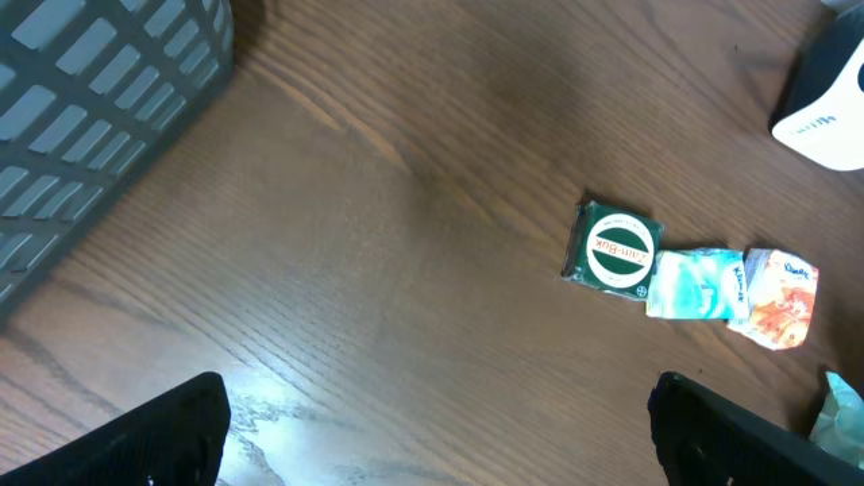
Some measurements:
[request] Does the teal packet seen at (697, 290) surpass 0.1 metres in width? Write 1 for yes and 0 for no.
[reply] 0
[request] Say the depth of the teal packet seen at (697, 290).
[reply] 33.2 centimetres
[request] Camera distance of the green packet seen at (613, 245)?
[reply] 33.0 centimetres
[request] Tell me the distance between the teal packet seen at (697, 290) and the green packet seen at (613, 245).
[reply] 7.4 centimetres
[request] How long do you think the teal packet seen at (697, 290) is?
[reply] 7.5 centimetres
